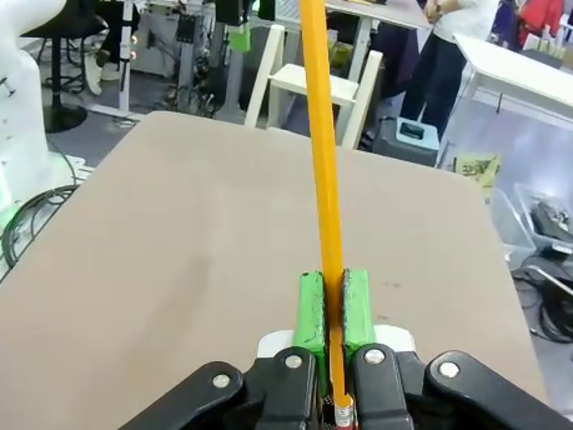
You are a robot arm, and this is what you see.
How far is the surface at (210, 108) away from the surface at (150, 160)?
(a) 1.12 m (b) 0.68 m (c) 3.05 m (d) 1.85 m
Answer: (d)
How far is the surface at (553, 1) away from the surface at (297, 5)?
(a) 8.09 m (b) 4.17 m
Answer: (b)
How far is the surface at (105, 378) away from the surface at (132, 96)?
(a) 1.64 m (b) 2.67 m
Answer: (b)
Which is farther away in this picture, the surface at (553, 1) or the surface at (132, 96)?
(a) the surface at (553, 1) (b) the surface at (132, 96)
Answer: (a)
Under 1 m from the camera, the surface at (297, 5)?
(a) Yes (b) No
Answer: (b)
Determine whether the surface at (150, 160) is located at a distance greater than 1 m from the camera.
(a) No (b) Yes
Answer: (a)
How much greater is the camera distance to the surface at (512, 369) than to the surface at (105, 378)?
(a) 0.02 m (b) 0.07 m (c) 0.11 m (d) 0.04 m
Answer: (b)
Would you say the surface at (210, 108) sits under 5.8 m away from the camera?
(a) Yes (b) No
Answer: (a)
